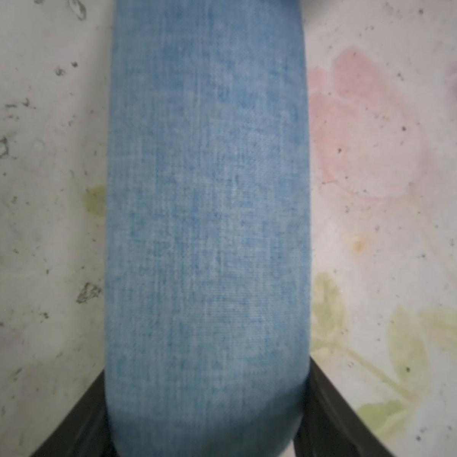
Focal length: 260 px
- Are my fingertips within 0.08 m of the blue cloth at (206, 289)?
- yes
